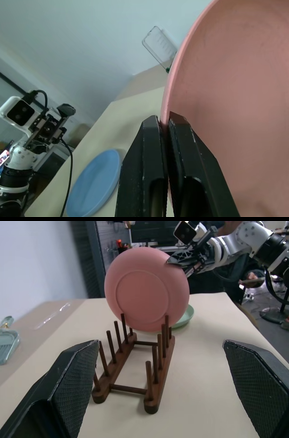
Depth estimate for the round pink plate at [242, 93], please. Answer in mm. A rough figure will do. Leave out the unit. 138
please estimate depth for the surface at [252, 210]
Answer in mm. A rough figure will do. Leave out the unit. 126
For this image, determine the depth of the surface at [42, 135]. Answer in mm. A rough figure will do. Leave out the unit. 354
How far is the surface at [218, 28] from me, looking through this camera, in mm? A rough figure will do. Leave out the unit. 118
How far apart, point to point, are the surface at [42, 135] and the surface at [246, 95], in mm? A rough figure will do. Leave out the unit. 349
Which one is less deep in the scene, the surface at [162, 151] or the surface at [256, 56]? surface at [162, 151]
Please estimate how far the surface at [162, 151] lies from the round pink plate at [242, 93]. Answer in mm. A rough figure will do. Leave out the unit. 101
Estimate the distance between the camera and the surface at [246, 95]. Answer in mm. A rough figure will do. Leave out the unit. 140
